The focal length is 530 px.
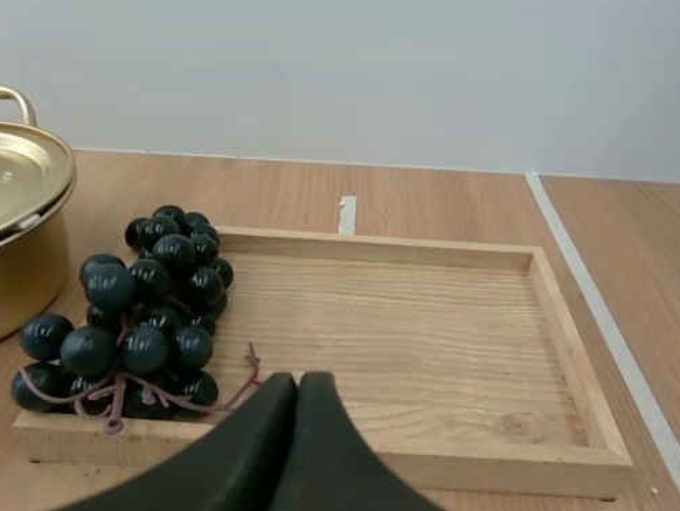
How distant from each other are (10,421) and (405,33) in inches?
14.37

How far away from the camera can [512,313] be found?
12.36 inches

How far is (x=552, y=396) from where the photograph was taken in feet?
0.867

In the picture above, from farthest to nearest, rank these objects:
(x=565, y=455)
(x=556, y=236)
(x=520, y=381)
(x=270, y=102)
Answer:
(x=270, y=102), (x=556, y=236), (x=520, y=381), (x=565, y=455)

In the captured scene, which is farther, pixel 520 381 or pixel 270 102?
pixel 270 102

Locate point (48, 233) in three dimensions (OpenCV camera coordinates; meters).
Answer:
(-0.158, -0.012, 0.292)

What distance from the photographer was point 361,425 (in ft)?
0.812

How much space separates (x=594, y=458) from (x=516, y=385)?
0.057 metres

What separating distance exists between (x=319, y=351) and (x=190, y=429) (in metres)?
0.082

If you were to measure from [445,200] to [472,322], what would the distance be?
0.511ft

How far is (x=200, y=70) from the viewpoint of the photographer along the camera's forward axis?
0.442 m

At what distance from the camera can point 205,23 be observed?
0.419 m

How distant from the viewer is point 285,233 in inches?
13.67

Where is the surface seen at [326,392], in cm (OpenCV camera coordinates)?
(-0.3, 2.7, 10.5)

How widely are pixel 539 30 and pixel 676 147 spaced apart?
17.1 centimetres

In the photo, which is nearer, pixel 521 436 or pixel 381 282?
pixel 521 436

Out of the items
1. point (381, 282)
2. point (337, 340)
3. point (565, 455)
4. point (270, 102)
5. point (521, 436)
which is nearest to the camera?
point (565, 455)

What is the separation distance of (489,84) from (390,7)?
4.03 inches

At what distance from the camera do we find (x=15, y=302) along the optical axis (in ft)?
0.945

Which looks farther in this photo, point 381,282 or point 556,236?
point 556,236

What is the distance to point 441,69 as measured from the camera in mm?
429

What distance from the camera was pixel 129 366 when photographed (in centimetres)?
22.4

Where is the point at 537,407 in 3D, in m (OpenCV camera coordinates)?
(0.098, 0.075, 0.259)
